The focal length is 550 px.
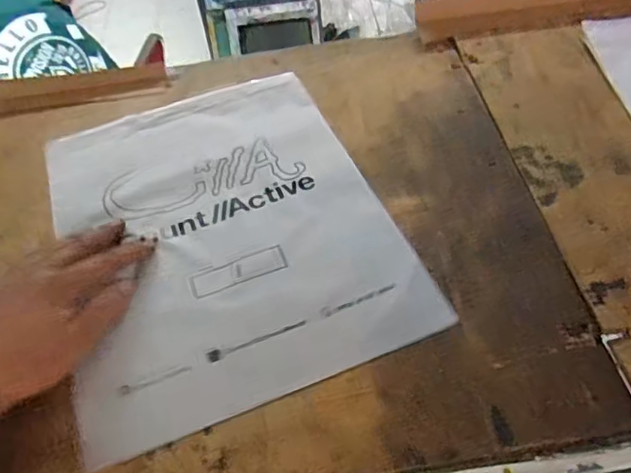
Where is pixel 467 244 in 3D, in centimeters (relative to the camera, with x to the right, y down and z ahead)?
(12.1, 0.7, 43.6)

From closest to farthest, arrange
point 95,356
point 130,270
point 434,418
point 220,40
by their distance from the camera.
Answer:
point 434,418 < point 95,356 < point 130,270 < point 220,40

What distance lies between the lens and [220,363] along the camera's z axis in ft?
1.298

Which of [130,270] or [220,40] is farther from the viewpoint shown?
[220,40]

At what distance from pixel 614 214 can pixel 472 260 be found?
0.410ft

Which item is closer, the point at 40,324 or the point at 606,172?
the point at 40,324

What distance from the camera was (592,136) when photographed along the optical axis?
49.6 centimetres

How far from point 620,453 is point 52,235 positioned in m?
0.455

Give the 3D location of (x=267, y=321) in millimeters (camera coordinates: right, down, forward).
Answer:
(-36, 64, 414)

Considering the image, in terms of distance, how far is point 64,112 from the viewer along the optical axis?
608 millimetres

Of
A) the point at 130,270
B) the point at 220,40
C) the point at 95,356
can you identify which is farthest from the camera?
the point at 220,40

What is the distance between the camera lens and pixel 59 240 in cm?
47.4

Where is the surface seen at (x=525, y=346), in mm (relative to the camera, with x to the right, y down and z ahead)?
(145, 76, 378)

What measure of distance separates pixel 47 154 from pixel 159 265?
209 millimetres

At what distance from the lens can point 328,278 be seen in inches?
17.00

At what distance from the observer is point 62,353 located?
39.5 cm

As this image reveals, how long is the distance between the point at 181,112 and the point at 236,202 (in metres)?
0.150

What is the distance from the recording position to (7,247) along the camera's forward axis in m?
0.467

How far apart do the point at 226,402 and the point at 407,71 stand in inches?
15.50

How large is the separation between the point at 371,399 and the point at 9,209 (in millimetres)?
369

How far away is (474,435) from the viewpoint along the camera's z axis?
34.6 centimetres

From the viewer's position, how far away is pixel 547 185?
46.8 cm

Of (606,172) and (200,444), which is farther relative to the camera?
(606,172)
